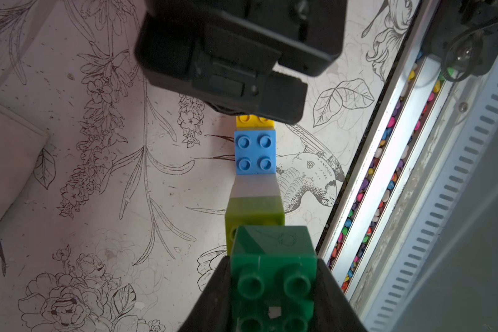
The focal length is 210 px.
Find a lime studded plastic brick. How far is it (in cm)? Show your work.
Pixel: (248, 211)
Opposite edges: (225, 226), (284, 221)
Span in pixels = sqrt((284 - 225)^2 + (226 - 221)^2) = 59 px
Real span ≈ 3.2 cm
Depth = focal length * real span / span in pixels = 210 * 3.2 / 59 = 11.4 cm
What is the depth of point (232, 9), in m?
0.062
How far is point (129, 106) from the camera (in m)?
0.202
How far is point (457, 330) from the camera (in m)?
0.291
